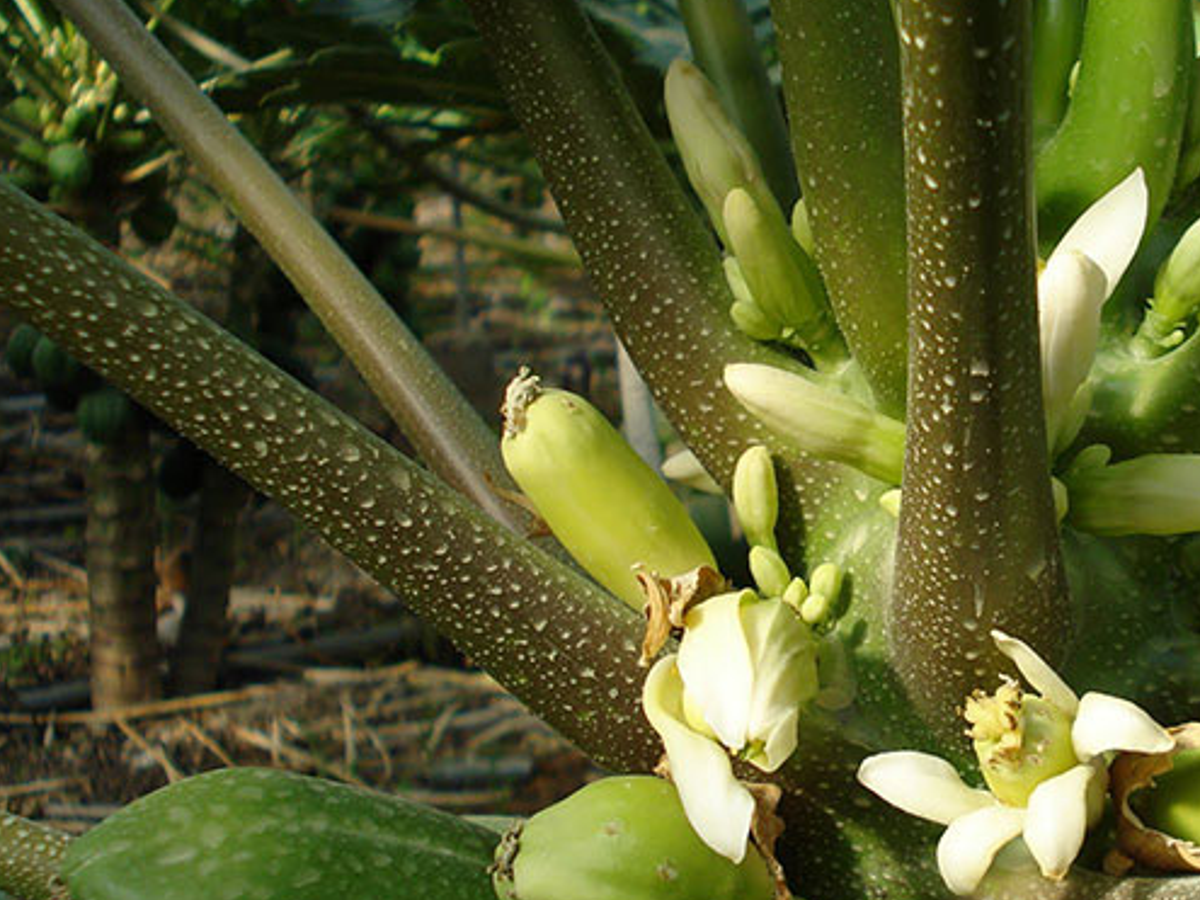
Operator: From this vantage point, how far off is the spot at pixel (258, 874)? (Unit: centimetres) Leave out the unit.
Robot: 53.5
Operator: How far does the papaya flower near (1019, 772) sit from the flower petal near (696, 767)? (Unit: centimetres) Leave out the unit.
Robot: 6.6
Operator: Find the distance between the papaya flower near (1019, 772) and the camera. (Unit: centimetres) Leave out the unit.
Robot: 54.4
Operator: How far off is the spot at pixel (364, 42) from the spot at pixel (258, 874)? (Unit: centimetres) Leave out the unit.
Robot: 33.5
